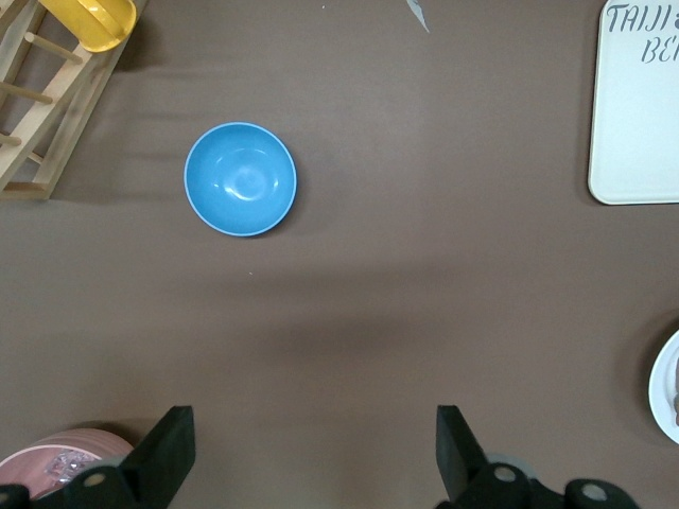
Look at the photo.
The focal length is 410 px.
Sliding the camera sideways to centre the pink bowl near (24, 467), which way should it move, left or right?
Left

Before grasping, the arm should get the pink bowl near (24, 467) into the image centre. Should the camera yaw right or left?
Left

